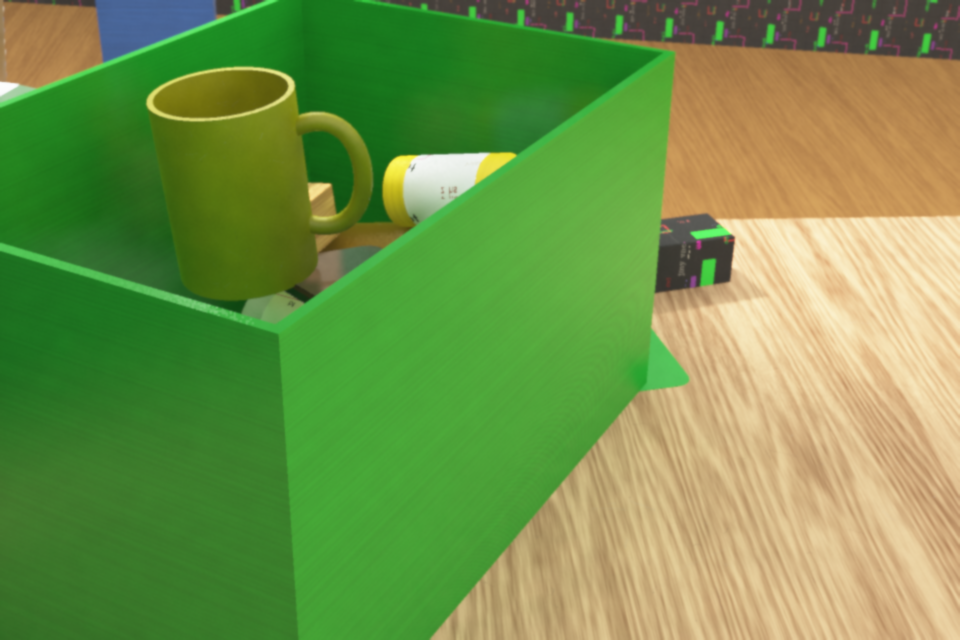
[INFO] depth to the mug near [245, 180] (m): 0.688
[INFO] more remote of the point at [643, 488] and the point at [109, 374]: point at [643, 488]
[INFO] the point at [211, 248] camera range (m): 0.707
